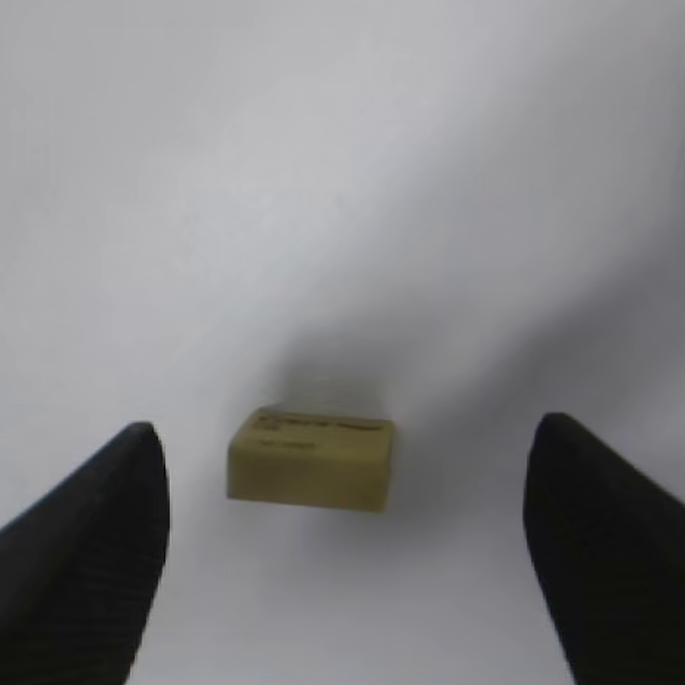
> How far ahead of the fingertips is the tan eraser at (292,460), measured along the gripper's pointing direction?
1.8 centimetres
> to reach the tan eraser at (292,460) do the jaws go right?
no
